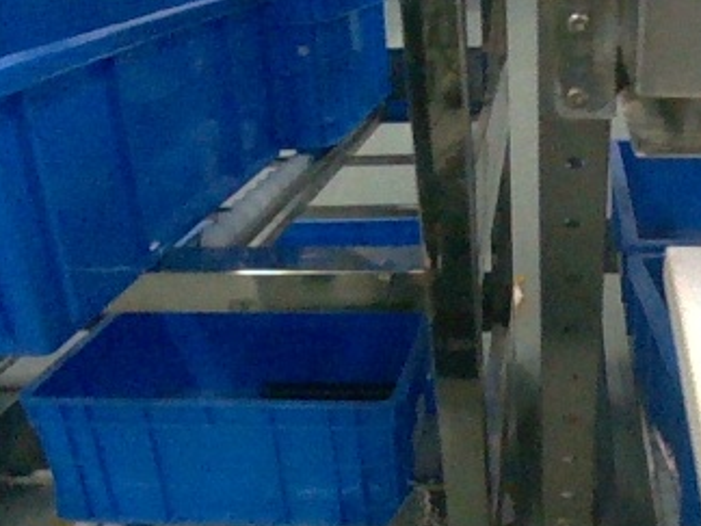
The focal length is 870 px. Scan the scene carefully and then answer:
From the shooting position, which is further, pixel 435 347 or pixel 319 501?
pixel 319 501

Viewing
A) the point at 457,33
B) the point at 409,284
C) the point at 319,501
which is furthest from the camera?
the point at 319,501

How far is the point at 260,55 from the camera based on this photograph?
2.932 ft

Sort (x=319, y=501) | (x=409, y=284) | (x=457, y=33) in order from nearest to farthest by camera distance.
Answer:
(x=457, y=33), (x=409, y=284), (x=319, y=501)

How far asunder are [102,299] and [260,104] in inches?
13.97

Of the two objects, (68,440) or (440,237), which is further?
(68,440)

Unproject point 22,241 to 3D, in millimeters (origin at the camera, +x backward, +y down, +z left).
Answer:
(-522, -11, 179)

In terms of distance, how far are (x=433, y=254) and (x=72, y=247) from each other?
0.782ft

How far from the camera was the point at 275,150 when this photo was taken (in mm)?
942

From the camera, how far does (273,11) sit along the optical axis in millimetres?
913

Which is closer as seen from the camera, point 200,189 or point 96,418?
point 200,189

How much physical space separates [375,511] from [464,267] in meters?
0.419

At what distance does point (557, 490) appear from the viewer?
771mm

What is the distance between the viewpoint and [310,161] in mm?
974

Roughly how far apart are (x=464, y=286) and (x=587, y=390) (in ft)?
0.511

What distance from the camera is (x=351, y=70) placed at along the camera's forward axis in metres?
1.062

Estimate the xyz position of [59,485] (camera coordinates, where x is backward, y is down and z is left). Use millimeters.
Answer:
(-1026, 253, 321)

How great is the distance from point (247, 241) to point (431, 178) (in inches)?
9.14

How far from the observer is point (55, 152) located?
54.1 centimetres

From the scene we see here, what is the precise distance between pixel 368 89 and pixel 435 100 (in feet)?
1.901

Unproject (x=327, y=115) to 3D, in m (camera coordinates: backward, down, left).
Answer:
(-0.974, -0.158, 0.020)

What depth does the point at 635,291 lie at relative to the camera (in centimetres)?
97.4

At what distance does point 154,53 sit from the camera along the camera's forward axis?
2.186ft
